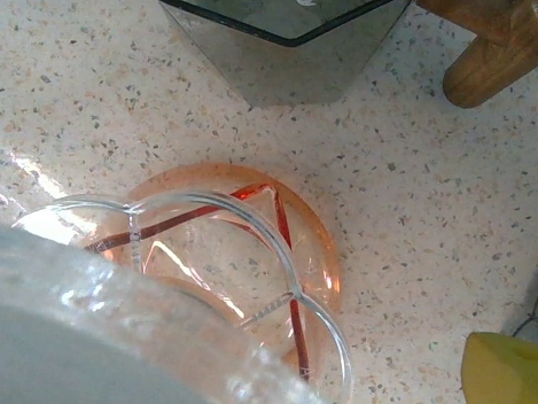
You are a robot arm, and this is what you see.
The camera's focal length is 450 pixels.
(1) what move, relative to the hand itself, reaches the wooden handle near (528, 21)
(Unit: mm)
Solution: right 53, up 61, forward 48
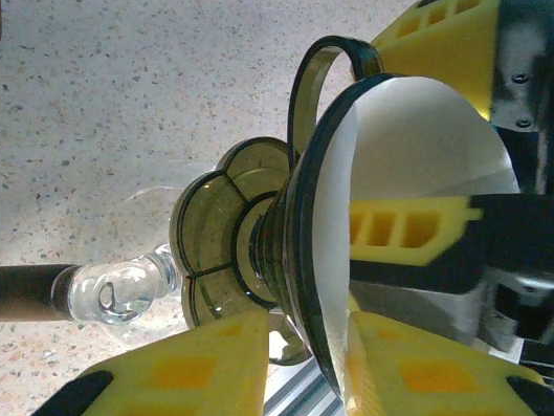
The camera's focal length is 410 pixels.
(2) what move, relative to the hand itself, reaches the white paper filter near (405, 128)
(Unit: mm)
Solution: right 29, up 31, forward 51
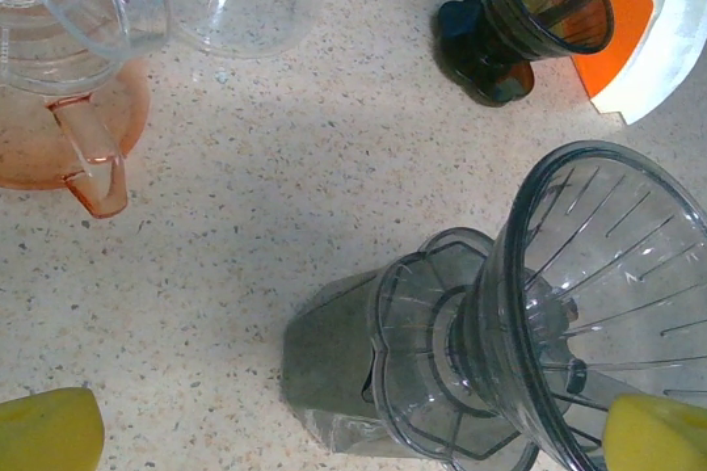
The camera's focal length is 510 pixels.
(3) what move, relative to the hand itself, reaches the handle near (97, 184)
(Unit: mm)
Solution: left 95, up 3, forward 107
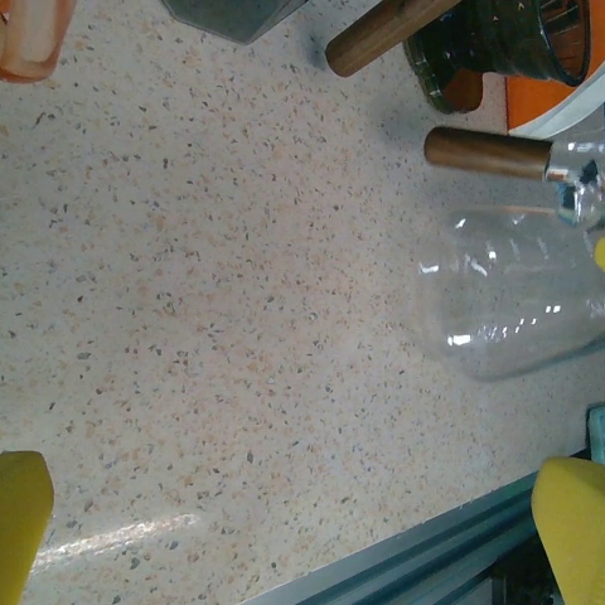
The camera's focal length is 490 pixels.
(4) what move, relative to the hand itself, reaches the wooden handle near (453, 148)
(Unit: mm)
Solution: right 87, up 26, forward 209
